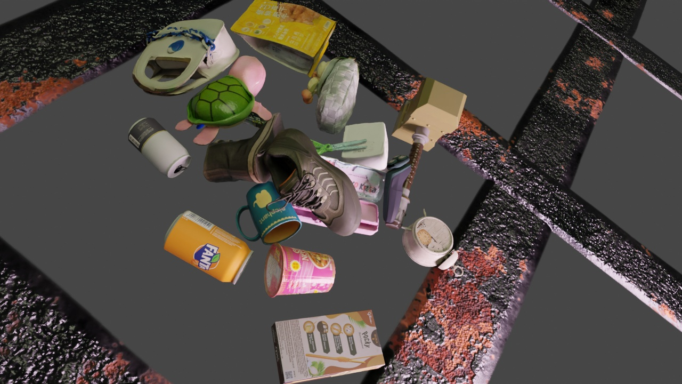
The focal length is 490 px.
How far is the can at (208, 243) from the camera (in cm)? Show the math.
Edges: (169, 227), (244, 268)
Actual size ≈ 15.0 cm
Apparent size = √((244 - 169)² + (268 - 227)²) = 85 px
Depth = focal length × actual size / apparent size = 490 × 15.0 / 85 = 86.5 cm
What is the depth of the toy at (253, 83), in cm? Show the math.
Edges: (264, 66), (194, 142)
Actual size ≈ 20.9 cm
Apparent size = √((264 - 194)² + (142 - 66)²) = 103 px
Depth = focal length × actual size / apparent size = 490 × 20.9 / 103 = 99.4 cm
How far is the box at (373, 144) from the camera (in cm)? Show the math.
Edges: (376, 122), (376, 169)
Actual size ≈ 10.7 cm
Apparent size = 169 - 122 = 47 px
Depth = focal length × actual size / apparent size = 490 × 10.7 / 47 = 111.6 cm
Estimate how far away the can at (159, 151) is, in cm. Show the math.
Edges: (134, 123), (184, 171)
Actual size ≈ 13.3 cm
Apparent size = √((184 - 134)² + (171 - 123)²) = 69 px
Depth = focal length × actual size / apparent size = 490 × 13.3 / 69 = 94.4 cm
